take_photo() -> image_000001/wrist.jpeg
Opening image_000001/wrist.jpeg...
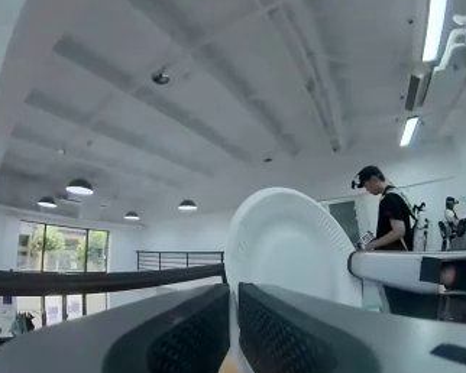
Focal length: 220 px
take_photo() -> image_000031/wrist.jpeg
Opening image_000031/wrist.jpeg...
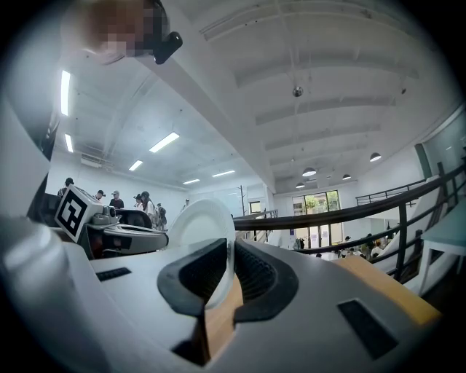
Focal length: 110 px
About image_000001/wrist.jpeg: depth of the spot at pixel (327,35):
2.33 meters
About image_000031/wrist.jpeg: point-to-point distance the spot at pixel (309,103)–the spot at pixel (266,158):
2.86 meters
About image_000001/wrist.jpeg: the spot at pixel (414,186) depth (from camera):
4.51 meters
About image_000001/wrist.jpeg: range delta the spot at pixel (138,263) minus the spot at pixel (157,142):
2.51 meters
